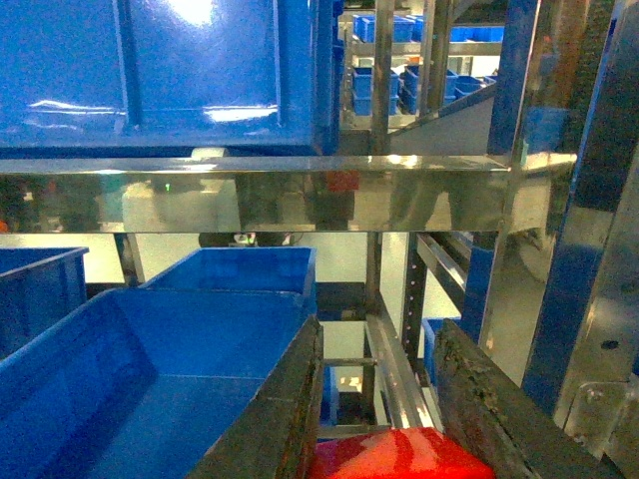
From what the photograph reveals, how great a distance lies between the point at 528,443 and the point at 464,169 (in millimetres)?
185

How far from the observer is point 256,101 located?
26.9 centimetres

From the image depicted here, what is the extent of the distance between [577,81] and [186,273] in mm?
871

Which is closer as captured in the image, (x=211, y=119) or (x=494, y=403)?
(x=494, y=403)

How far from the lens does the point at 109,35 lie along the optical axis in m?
0.258

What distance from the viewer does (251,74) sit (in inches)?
10.41

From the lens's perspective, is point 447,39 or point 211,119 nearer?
point 211,119

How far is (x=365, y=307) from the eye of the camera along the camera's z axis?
0.996 metres

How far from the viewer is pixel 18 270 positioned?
0.856 m

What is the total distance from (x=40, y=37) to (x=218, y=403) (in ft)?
1.759

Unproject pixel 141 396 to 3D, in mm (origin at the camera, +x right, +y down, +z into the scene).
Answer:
(-297, 239, 644)

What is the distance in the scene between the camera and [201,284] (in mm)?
1017

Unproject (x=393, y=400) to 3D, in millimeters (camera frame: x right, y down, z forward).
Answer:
(109, 245, 644)

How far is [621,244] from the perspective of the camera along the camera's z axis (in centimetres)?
26.1

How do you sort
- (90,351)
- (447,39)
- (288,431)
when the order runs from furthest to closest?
(447,39)
(90,351)
(288,431)

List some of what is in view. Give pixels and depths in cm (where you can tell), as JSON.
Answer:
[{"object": "red block", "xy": [399, 457], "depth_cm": 7.0}, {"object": "shelf", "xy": [301, 190]}]

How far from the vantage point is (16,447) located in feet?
1.511

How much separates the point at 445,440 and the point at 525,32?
21.1 cm
